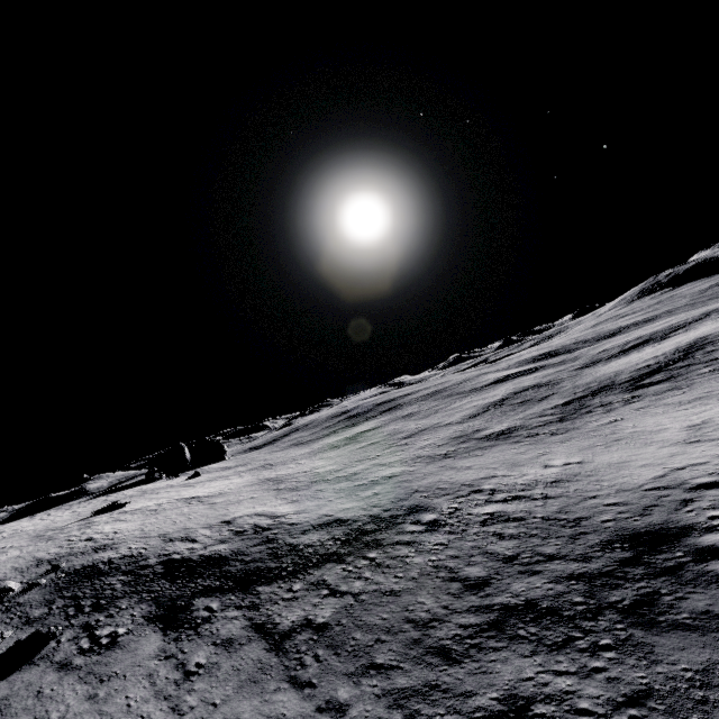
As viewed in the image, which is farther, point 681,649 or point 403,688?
point 403,688

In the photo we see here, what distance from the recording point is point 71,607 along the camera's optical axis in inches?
819

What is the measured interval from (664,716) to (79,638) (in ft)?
78.1

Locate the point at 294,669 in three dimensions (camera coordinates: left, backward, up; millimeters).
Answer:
(2357, -13117, -11293)

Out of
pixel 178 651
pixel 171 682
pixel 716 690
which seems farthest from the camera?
pixel 178 651

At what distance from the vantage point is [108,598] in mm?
21203

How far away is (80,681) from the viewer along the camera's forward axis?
49.9ft

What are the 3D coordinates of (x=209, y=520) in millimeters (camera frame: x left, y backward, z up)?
(13031, -31234, -14007)

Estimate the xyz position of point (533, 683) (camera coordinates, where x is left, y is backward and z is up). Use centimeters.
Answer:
(-467, -968, -873)

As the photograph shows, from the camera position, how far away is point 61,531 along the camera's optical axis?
36.1 metres

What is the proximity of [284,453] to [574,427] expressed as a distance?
61785mm

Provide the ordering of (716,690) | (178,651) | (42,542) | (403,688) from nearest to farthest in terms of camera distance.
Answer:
(716,690) → (403,688) → (178,651) → (42,542)

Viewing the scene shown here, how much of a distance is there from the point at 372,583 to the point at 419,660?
16.9ft

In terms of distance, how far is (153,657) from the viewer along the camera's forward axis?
15.8 metres

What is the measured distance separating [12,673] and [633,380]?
48.2 metres

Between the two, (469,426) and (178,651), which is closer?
(178,651)

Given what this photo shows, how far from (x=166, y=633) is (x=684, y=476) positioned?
2514cm

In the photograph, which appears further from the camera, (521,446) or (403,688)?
(521,446)

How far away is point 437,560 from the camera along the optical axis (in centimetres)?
1677

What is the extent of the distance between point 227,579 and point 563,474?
2045 centimetres

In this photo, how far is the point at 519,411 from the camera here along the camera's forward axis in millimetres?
40656

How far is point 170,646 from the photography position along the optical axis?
16.3m

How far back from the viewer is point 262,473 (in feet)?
178
